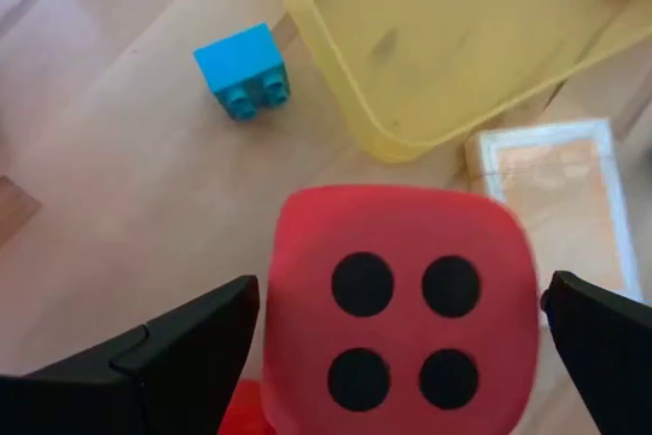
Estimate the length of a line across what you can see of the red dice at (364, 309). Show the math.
Actual size: about 6.7 cm
Edges: (267, 309), (537, 309)
Size in the image = 537 - 267 = 270 px
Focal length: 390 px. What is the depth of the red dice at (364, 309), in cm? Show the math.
Distance = focal length * actual size / size in the image = 390 * 6.7 / 270 = 9.7 cm
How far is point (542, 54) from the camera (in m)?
0.200
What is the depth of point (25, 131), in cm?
16.9
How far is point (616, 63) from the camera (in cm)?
20.5
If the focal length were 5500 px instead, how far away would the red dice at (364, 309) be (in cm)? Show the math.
Distance = focal length * actual size / size in the image = 5500 * 6.7 / 270 = 136.5 cm
